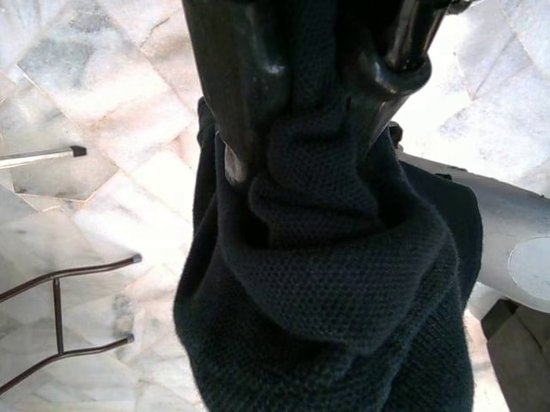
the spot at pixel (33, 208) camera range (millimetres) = 1017
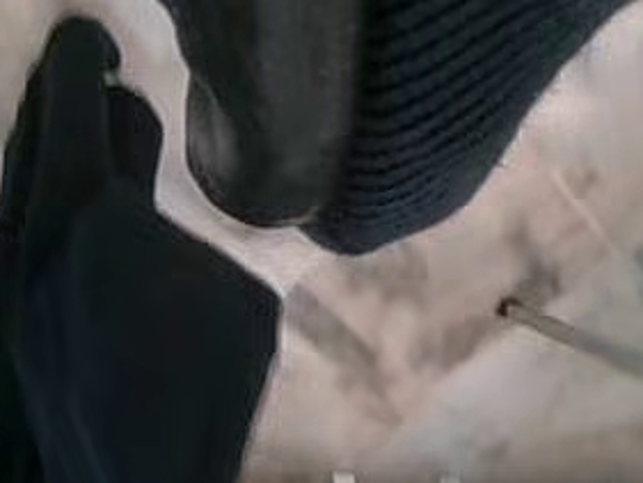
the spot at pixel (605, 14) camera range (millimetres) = 72
